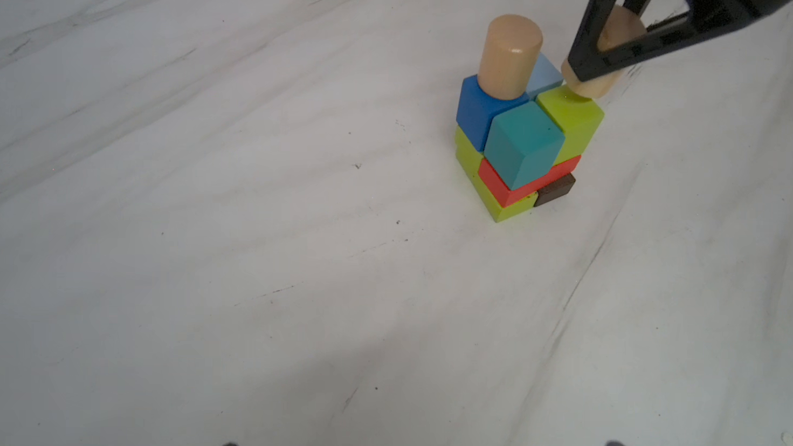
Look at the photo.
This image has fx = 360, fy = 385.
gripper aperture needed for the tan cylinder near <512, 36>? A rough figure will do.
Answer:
about 3 cm
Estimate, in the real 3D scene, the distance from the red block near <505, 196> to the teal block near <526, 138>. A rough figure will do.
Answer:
about 4 cm
